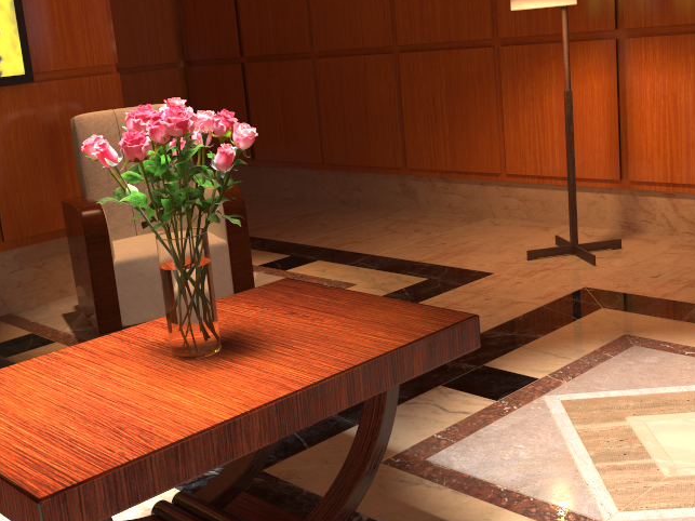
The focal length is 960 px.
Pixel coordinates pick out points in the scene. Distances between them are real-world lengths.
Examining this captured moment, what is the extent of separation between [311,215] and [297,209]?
31 centimetres

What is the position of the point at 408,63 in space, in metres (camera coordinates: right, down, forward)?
(0.39, -1.26, 6.11)

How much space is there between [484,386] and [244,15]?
4.63m

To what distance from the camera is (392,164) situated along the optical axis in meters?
6.41

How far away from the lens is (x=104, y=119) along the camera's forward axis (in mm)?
4459

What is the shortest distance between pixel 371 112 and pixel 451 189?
0.79 metres

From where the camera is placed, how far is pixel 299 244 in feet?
18.8

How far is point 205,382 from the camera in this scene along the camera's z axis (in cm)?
205

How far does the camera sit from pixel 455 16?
575cm

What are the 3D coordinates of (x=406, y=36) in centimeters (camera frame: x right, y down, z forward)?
(38, -142, 606)

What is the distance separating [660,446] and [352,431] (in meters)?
0.91

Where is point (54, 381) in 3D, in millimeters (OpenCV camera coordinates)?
(-659, 271, 2140)

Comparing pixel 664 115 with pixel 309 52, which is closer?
pixel 664 115

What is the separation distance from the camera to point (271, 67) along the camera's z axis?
707 cm

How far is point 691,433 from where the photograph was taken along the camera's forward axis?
2834 millimetres

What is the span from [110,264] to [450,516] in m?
2.16

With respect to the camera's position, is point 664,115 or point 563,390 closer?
point 563,390

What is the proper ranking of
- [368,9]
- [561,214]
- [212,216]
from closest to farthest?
[212,216], [561,214], [368,9]

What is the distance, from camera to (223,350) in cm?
224

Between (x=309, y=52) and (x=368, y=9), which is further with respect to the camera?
(x=309, y=52)

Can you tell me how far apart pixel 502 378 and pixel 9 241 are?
264 centimetres

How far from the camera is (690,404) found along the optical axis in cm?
303

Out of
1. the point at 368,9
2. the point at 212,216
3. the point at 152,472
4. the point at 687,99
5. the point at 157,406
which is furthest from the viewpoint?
the point at 368,9
